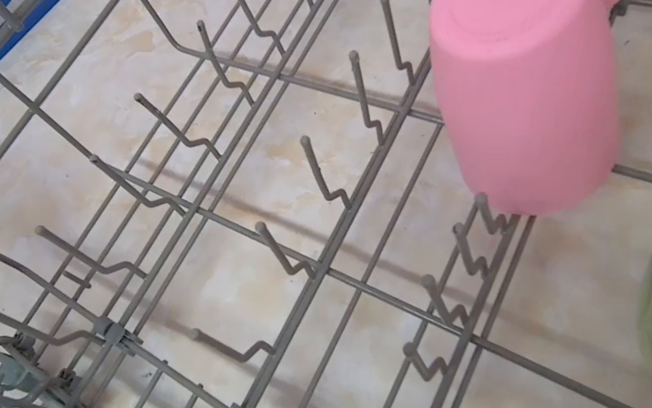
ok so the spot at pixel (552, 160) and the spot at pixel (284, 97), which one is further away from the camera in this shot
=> The spot at pixel (284, 97)
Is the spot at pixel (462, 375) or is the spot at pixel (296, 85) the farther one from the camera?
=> The spot at pixel (296, 85)
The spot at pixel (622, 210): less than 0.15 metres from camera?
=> No
